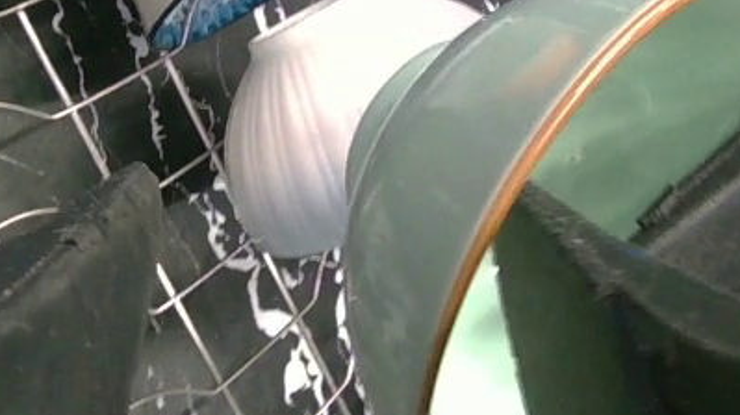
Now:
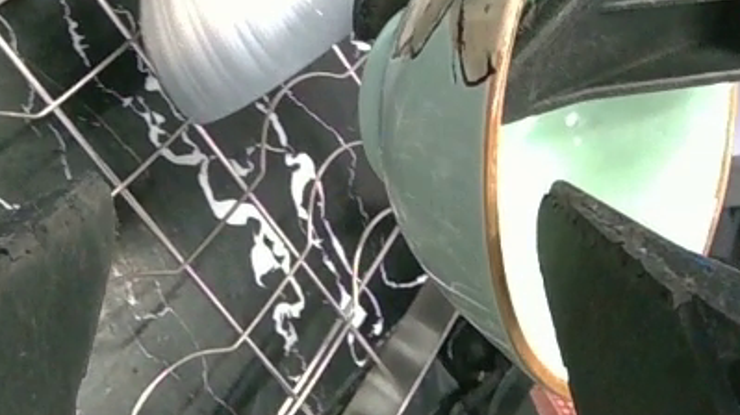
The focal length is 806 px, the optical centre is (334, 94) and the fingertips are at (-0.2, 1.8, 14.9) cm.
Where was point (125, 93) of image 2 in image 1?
[192, 189]
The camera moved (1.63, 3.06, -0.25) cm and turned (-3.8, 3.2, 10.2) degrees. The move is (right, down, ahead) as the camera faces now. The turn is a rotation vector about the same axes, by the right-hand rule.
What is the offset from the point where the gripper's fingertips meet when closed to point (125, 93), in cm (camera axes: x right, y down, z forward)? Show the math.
In image 1: (192, 189)
Lens distortion: small
With the camera's turn undone = (192, 189) rotated by (3.8, -3.2, -10.2) degrees = (161, 164)
Disparity in y = 164 - 93 = 71 px
Pixels from centre = 164 - 94 = 70 px
Depth = (focal length × move down - pixels from centre × move ahead) / disparity = (806 × 3.06 - 70 × (-0.25)) / 71 = (2466.36 - (-17.5)) / 71 = 2483.86 / 71 = 35.0 cm
Right of the camera = (x - centre x) × depth / focal length = (125 - 334) × 35.0 / 806 = -9.1 cm
Down from the camera = (y - centre y) × depth / focal length = (93 - 94) × 35.0 / 806 = 0.0 cm
Offset = (right, down, depth) - fingertips = (-9.1, 0.0, 35.0) - (-0.2, 1.8, 14.9) = (-8.9, -1.8, 20.1) cm
Would the fingertips close on that exact spot? no
